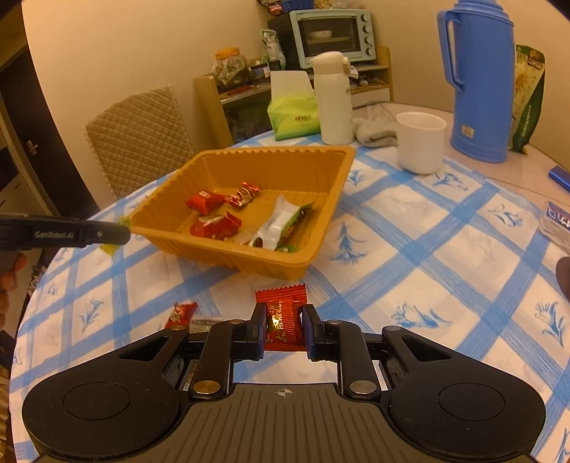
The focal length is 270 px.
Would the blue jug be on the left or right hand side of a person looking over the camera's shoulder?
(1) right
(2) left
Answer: (1) right
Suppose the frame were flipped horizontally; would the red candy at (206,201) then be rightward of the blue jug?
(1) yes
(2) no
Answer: (1) yes
